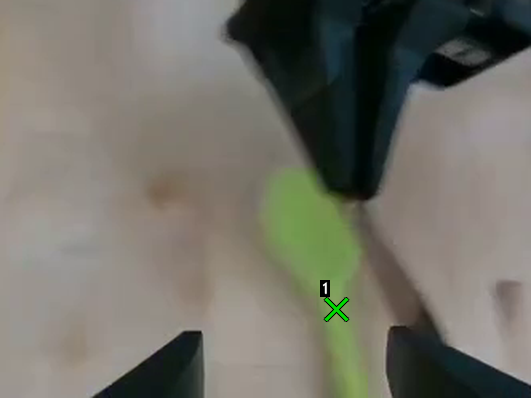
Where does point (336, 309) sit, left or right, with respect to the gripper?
The answer is right.
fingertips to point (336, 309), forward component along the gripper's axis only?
Something like 4.0 in.
